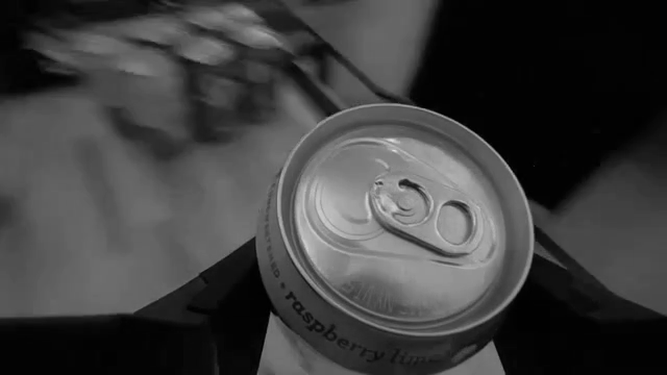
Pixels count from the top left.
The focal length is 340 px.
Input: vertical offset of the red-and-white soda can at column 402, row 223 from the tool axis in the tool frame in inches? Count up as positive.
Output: 1.0
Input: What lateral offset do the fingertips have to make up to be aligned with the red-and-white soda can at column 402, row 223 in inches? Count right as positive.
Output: 0.1
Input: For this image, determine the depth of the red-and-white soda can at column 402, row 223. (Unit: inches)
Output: 2.8
